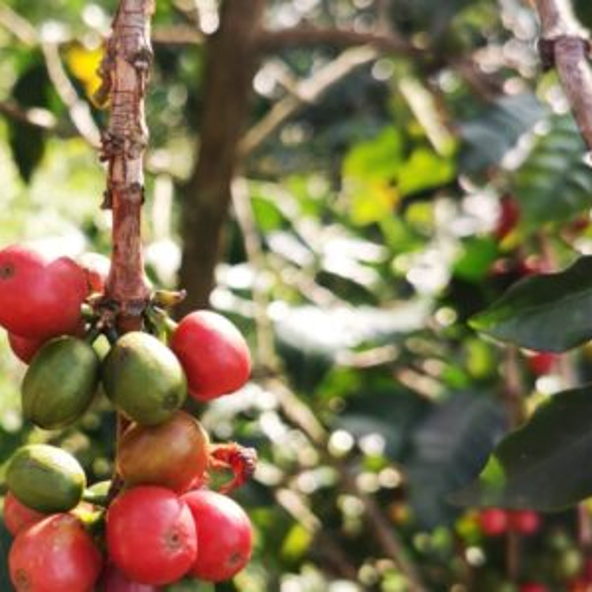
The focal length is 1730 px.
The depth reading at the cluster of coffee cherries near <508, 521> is 0.69 meters.
